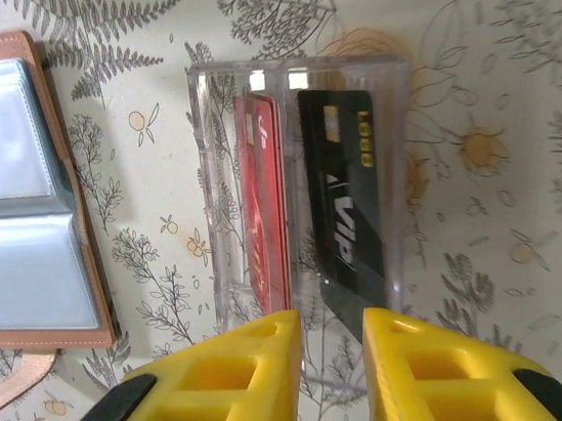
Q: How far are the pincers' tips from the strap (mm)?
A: 227 millimeters.
